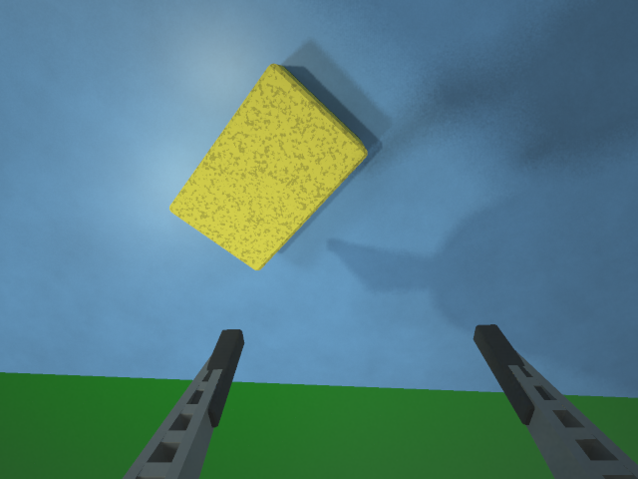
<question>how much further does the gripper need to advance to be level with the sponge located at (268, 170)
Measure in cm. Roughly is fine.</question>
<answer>8cm in the pointing direction.</answer>
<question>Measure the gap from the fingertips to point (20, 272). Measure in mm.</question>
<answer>Approximately 272mm.</answer>
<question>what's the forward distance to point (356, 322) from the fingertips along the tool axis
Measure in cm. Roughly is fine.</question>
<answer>Looks like 12cm.</answer>
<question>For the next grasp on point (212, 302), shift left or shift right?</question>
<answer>Left, that's it.</answer>
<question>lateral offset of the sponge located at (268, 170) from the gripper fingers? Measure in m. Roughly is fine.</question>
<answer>Looks like 0.04m left.</answer>
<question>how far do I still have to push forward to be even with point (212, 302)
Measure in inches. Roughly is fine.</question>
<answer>Estimated 5in.</answer>
